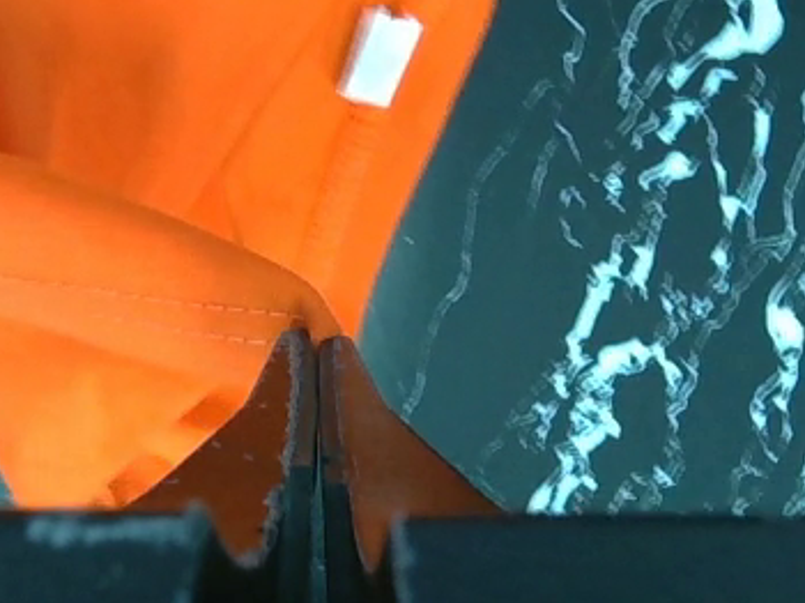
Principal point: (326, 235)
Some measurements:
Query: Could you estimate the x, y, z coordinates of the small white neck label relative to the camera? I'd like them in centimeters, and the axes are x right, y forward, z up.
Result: 1.8, 26.2, 5.7
